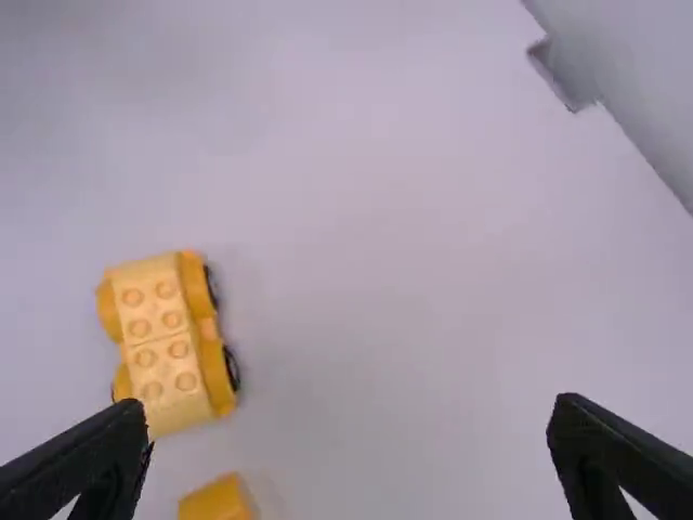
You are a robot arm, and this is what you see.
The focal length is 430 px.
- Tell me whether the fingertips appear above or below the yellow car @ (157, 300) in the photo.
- below
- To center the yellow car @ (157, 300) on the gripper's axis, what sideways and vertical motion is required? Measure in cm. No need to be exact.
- left by 10 cm and down by 4 cm
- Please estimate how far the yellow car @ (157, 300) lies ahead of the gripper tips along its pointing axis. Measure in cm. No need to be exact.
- 11 cm
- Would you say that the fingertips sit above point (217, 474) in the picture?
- yes
